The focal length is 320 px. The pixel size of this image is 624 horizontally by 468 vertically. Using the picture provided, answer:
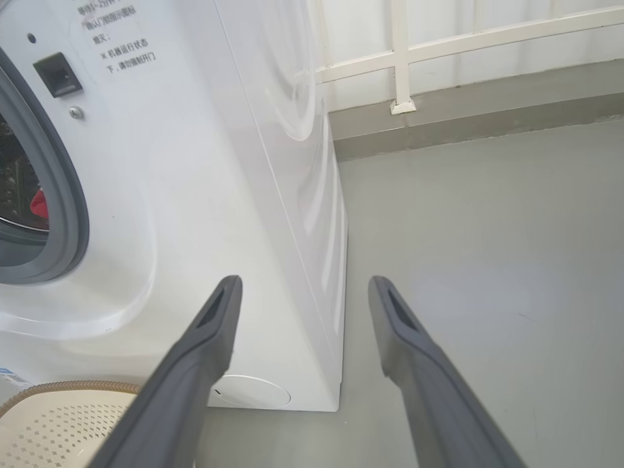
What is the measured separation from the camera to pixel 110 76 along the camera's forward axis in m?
0.152

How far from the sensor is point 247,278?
0.237 metres

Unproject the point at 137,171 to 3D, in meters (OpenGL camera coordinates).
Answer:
(-0.107, 0.038, -0.189)

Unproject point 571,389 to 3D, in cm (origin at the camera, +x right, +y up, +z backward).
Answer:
(31.1, -18.7, -38.4)

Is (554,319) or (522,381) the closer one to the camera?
(522,381)

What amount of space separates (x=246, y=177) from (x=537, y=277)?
526 mm

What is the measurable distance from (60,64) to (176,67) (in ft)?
0.266

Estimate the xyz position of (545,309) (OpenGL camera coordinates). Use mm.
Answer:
(340, -110, -474)

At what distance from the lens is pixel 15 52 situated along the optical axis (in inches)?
6.48

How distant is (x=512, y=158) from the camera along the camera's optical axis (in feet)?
2.537

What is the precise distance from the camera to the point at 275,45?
268 millimetres

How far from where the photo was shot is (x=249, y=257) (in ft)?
0.732

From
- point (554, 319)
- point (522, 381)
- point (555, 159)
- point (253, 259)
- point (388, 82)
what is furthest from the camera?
point (388, 82)

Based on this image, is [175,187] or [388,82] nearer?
[175,187]

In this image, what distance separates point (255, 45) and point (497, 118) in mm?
829

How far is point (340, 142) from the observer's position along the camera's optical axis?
2.951ft

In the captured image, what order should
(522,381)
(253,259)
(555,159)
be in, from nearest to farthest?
(253,259), (522,381), (555,159)

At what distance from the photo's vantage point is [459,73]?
94.7 cm

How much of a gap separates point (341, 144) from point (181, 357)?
0.888 meters

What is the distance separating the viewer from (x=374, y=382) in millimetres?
440

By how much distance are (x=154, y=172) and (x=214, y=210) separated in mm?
42

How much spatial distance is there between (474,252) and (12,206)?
2.337ft

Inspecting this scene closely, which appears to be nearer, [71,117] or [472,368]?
[71,117]
